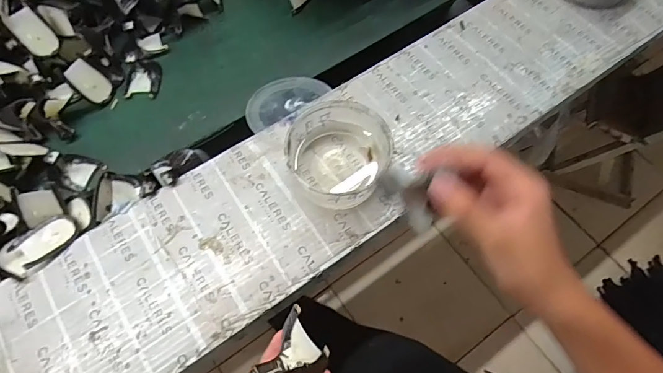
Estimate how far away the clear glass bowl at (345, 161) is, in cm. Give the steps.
Edge pixels: (338, 100), (338, 210)
Actual size ≈ 12.8 cm
Apparent size = 210 - 100 = 110 px
Focal length ≈ 400 px
Depth = focal length × actual size / apparent size = 400 × 12.8 / 110 = 46.5 cm
